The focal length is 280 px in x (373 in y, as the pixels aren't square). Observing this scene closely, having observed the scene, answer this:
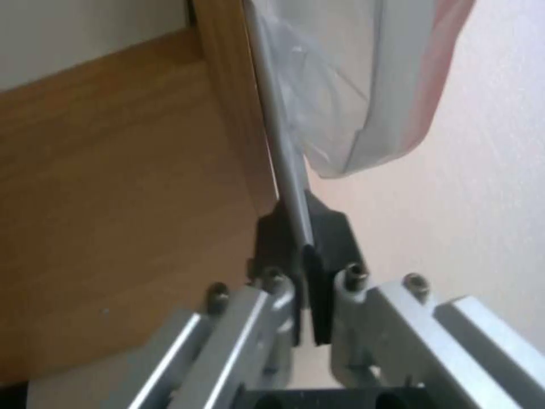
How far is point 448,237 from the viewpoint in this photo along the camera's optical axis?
0.352 meters

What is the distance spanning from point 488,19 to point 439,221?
291 mm

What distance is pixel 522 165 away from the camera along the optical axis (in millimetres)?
367

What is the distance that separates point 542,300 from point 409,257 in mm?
146

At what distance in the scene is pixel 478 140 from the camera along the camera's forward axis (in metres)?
0.386

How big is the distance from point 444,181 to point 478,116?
3.88 inches

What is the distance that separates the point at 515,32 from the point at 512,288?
31.7 cm

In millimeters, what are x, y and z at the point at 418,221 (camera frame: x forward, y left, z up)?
(364, -193, -18)

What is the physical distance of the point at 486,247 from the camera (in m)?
0.342

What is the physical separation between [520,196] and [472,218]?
0.067m

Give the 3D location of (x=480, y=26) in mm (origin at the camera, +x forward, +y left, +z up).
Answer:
(444, -339, 217)

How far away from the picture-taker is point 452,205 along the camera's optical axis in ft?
1.194

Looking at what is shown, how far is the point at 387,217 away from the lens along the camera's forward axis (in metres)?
0.372

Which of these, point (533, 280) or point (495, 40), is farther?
point (495, 40)

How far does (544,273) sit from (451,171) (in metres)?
0.134

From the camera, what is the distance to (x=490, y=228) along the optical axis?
34.8 centimetres

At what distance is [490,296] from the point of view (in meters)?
0.325

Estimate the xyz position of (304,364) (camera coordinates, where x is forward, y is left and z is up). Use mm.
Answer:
(321, -36, -142)

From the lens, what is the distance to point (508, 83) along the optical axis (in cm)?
40.7
